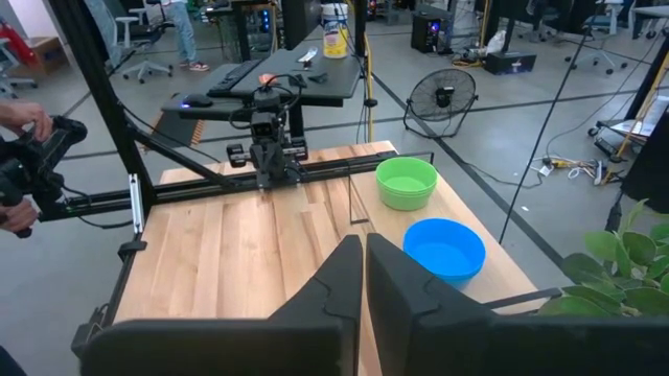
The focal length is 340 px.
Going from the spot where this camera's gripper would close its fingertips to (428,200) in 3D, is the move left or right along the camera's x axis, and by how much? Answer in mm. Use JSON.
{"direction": "right", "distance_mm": 175}

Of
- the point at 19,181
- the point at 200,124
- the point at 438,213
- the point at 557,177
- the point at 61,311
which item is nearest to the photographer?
the point at 438,213

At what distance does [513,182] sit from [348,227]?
6.371 ft

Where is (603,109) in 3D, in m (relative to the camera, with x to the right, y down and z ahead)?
(2.629, -0.780, 3.242)

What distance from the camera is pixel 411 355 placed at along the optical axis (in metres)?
0.063

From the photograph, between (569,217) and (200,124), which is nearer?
(569,217)

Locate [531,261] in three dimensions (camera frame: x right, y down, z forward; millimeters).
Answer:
(1066, 384, 1795)

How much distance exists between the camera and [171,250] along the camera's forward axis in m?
0.789

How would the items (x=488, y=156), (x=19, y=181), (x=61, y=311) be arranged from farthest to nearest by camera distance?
(x=488, y=156) → (x=61, y=311) → (x=19, y=181)

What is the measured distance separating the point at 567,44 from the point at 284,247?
19.255ft

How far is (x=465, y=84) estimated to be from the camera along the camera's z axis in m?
2.746

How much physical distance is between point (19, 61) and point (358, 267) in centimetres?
581.0

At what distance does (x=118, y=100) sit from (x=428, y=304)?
895 mm

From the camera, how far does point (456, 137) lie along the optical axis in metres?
2.884

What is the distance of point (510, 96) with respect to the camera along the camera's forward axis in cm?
354.6

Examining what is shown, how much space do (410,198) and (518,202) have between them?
1.898 m

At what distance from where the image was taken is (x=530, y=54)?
13.183 feet

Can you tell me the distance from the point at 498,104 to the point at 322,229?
3.203 meters

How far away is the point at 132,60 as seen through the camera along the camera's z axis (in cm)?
486.1

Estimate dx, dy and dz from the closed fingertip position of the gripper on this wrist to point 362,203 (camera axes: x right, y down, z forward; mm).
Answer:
(51, 8, 576)

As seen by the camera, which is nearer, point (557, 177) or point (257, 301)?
point (257, 301)

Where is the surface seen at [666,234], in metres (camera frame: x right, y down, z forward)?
(0.889, 0.119, 0.893)

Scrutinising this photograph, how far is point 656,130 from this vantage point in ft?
6.344

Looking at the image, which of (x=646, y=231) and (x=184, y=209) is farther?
(x=646, y=231)

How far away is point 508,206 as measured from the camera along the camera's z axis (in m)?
2.140

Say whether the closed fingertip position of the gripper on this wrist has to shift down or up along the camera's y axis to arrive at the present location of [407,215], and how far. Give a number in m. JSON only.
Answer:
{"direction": "down", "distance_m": 0.031}

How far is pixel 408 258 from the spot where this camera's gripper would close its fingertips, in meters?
0.025
